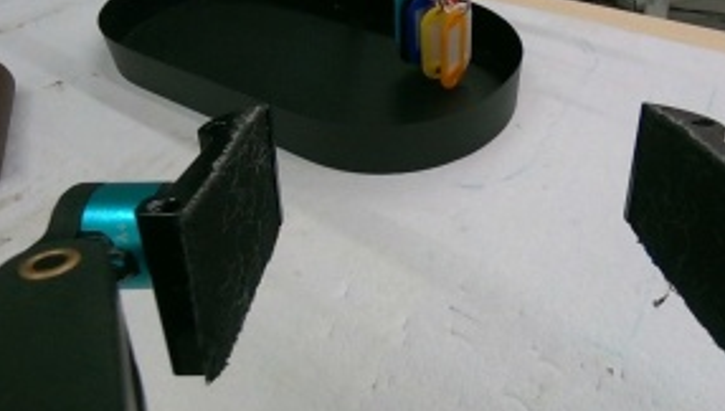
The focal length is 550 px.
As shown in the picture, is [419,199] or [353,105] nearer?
[419,199]

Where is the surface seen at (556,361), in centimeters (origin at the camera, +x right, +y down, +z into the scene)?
(7.0, 5.6, 19.6)

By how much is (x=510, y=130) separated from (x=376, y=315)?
0.447 ft

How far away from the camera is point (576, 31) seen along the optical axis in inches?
14.53

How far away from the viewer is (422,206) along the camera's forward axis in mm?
258

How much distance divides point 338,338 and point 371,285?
0.03m

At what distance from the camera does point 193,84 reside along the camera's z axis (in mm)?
312

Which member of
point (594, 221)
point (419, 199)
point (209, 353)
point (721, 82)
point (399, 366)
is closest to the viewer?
point (209, 353)

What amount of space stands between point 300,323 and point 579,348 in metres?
0.10

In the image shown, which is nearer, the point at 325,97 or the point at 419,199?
the point at 419,199

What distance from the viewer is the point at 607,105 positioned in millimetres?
304

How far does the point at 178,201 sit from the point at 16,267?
0.02 metres

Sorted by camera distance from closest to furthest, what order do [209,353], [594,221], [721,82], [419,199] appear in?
[209,353] < [594,221] < [419,199] < [721,82]

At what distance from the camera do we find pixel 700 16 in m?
1.65

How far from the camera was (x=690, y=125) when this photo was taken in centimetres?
9.0

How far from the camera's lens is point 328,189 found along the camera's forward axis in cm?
27.4

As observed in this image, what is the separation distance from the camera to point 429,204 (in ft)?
0.85

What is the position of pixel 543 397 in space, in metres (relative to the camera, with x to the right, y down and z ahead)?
(0.062, 0.065, 0.187)

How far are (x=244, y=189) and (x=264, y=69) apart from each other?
284mm

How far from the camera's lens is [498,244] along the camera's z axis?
0.24 metres

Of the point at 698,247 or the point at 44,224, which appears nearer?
the point at 698,247

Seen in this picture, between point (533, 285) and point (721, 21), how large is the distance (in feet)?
6.12

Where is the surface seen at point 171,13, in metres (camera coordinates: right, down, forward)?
(-0.148, -0.149, 0.433)
